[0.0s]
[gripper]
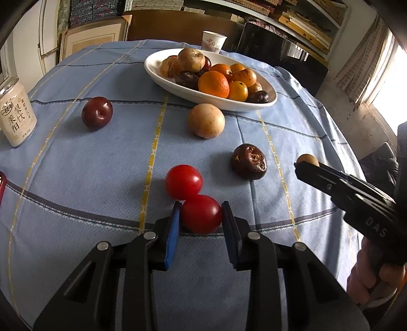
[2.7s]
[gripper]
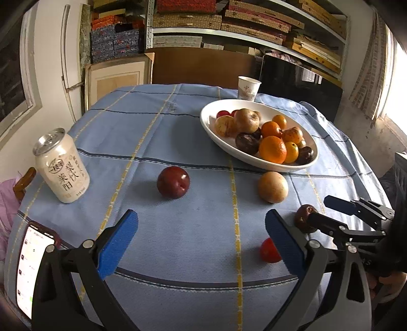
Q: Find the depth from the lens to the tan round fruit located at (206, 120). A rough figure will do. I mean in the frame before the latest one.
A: 17 centimeters
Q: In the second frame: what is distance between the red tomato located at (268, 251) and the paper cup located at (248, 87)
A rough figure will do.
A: 43 centimeters
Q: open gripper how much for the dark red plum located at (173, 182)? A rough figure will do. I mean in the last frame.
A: 4 centimeters
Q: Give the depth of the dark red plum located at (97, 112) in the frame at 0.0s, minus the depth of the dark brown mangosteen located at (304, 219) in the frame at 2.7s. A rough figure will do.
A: -2 centimeters
